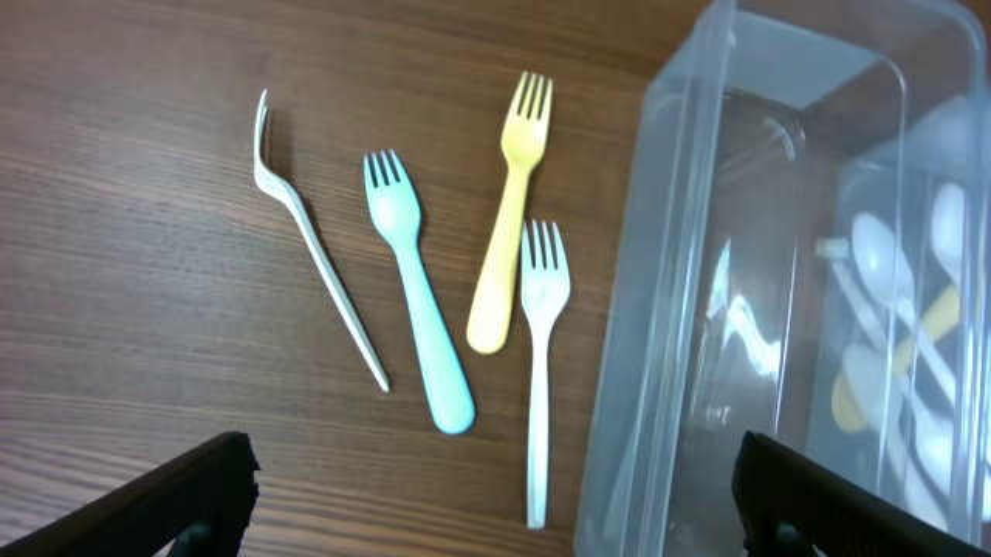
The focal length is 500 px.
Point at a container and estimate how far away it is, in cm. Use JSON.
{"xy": [813, 132], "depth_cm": 32.1}
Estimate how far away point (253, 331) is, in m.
0.26
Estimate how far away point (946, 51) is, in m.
0.24
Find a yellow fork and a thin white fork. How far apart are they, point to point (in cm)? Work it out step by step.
Yellow fork: pixel (524, 130), depth ≈ 28.8 cm
Thin white fork: pixel (270, 183), depth ≈ 25.9 cm
Gap in the image plane ≈ 13.8 cm
Depth gap = 28.8 − 25.9 = 2.9 cm
Straight-line distance = √(gap in the image plane² + depth gap²) = √(13.8² + 2.9²) = 14.1 cm
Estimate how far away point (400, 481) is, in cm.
25.8
